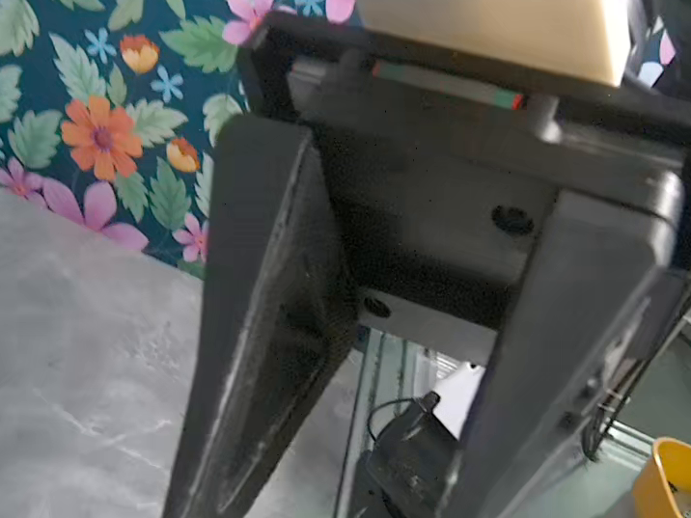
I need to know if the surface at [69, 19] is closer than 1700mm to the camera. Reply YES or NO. YES.
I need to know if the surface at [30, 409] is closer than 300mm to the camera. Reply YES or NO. NO.
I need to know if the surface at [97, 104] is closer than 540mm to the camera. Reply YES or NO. NO.
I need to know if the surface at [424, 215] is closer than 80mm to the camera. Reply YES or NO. NO.
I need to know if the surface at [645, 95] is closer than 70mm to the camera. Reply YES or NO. NO.
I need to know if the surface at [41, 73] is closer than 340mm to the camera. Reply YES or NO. NO.
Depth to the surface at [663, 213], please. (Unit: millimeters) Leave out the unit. 113
